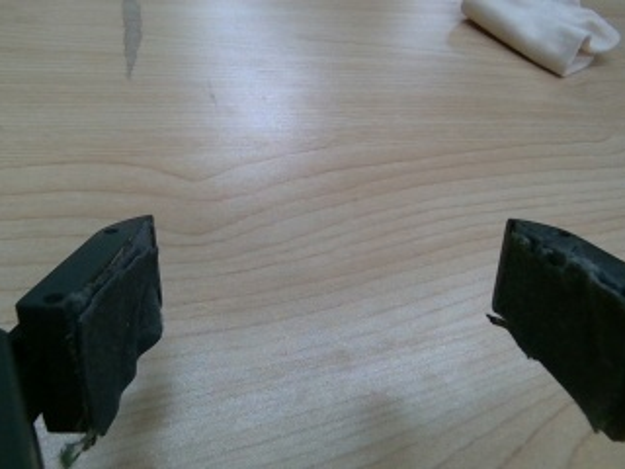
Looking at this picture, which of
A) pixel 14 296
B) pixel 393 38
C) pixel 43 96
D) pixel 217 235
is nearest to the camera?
pixel 14 296

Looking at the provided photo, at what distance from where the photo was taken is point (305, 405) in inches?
4.36

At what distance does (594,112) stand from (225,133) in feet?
0.70

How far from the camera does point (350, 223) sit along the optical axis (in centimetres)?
15.4

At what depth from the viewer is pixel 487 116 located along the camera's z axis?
222 millimetres

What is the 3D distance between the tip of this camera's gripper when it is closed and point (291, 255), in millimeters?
28

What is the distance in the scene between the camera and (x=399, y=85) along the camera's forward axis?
223 millimetres

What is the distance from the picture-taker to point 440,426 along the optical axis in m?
0.12

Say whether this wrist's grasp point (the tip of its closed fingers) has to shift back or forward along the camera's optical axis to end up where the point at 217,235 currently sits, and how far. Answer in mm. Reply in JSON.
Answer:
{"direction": "forward", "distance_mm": 24}

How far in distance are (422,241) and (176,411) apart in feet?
0.33

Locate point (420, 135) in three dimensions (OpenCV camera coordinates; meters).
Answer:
(0.049, -0.045, 0.198)

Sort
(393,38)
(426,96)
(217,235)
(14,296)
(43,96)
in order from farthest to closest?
(393,38) > (426,96) > (43,96) > (217,235) > (14,296)

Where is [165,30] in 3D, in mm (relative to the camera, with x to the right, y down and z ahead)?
(-75, -103, 209)

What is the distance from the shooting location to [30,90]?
0.526 feet

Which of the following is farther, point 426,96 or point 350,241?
point 426,96

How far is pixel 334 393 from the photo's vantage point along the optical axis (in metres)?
0.11

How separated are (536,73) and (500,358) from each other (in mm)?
207

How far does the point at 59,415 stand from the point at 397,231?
12.0cm

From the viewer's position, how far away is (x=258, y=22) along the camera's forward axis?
0.769ft

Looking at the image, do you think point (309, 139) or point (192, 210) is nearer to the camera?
point (192, 210)

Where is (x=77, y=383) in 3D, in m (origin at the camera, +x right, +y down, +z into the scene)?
(-0.036, 0.023, 0.063)

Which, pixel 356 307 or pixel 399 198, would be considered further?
pixel 399 198

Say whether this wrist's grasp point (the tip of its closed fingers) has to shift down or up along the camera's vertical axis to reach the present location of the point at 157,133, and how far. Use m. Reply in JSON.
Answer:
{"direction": "up", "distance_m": 0.047}

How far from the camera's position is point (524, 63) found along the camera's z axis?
0.27 metres

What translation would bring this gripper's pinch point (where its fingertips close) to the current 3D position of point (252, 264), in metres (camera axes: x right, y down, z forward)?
(-0.021, 0.002, 0.020)

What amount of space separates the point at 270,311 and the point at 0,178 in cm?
9.9

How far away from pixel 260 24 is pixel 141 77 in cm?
8.5
